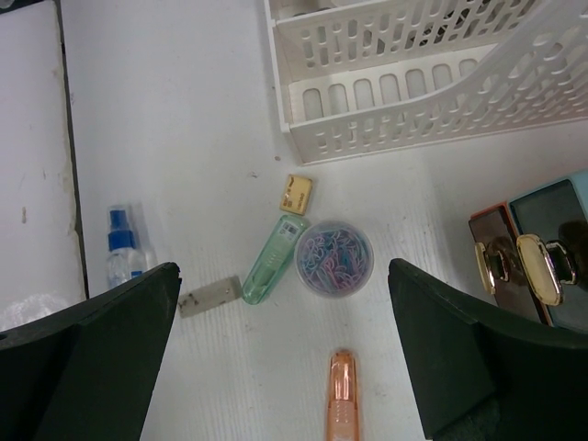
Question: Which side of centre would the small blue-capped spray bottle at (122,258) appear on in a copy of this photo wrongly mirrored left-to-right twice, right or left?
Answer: Left

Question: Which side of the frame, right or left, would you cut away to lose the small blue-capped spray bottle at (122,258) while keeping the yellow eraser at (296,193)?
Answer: Left

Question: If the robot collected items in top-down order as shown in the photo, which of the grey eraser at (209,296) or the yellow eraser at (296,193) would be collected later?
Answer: The grey eraser

